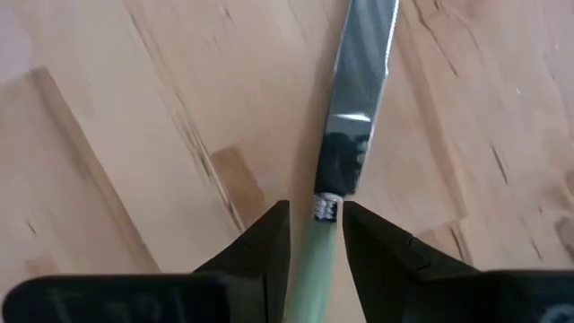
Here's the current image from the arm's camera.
[INFO] deeper of pixel [288, 50] and pixel [439, 286]: Pixel [288, 50]
[INFO] dist pixel [263, 122] to pixel [366, 226]: 2.2 in
[INFO] 3D distance between pixel [465, 53] and pixel [288, 50]: 2.6 in
